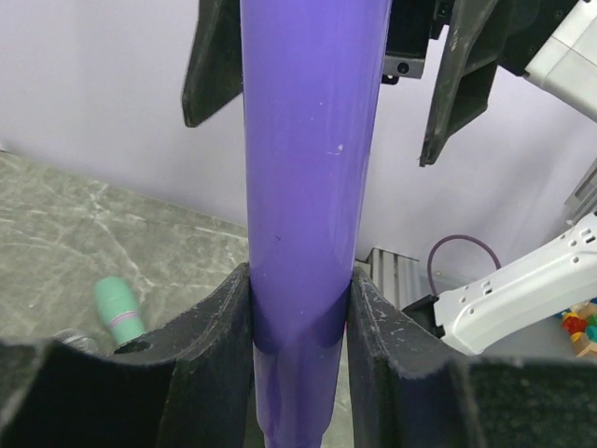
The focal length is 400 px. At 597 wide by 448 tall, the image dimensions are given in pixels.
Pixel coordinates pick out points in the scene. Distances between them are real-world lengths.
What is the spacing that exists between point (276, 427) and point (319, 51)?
0.428 ft

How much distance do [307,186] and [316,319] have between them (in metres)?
0.04

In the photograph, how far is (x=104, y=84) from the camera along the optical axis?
65.3cm

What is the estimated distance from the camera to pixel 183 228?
2.226ft

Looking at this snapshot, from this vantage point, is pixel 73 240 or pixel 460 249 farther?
pixel 460 249

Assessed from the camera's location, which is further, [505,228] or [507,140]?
[505,228]

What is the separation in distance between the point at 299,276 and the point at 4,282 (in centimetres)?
55.4

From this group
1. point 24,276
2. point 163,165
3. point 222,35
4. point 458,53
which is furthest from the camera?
point 163,165

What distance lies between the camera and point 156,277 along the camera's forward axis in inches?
23.11

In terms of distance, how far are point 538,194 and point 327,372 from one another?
646 mm

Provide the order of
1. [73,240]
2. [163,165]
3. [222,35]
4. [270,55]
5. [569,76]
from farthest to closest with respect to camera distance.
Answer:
[163,165]
[73,240]
[569,76]
[222,35]
[270,55]

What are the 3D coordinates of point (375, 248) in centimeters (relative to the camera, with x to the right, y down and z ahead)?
(14.7, 4.7, 76.2)

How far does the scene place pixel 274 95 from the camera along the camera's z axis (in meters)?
0.09

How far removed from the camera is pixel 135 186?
758 mm

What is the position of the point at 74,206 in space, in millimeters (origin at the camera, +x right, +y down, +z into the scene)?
(-353, -27, 653)

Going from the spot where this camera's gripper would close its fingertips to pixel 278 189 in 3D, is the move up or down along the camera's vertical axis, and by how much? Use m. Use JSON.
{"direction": "up", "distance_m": 0.027}

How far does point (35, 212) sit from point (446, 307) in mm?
601

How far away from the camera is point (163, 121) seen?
26.57 inches

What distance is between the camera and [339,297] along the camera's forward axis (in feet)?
0.40

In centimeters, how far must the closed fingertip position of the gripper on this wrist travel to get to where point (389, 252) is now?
64.0

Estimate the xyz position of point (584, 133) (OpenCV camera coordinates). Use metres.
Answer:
(0.431, -0.136, 0.578)

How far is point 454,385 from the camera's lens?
0.127ft

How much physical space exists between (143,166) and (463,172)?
1.809 ft

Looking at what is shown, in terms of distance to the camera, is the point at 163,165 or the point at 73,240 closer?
the point at 73,240

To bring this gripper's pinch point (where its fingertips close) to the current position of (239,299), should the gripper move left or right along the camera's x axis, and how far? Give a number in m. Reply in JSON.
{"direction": "left", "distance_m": 0.018}

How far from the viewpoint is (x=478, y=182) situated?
650mm

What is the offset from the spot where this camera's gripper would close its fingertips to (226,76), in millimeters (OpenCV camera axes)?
(-33, -82, 25)
